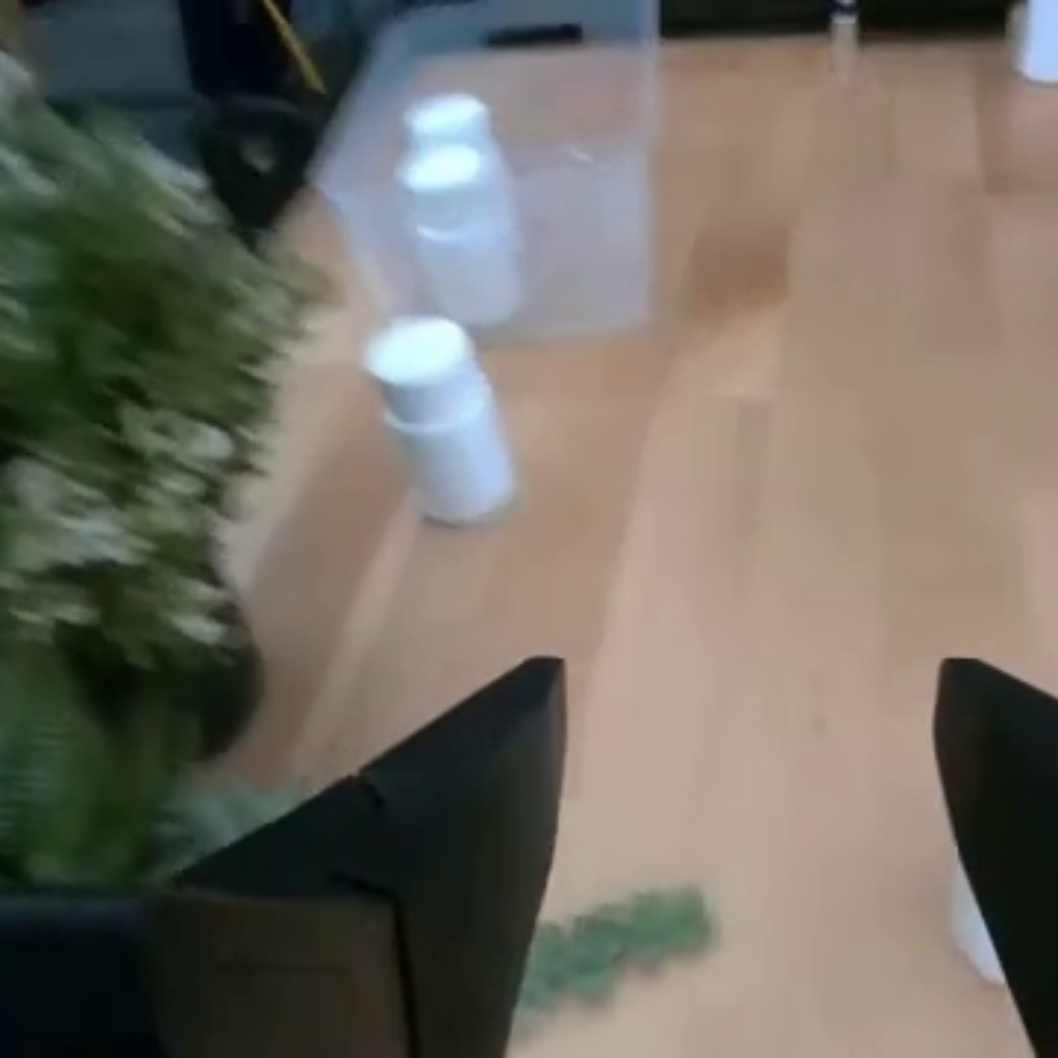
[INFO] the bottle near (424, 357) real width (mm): 39
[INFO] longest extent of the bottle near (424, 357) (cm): 7.9
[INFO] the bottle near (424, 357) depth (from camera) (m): 0.325
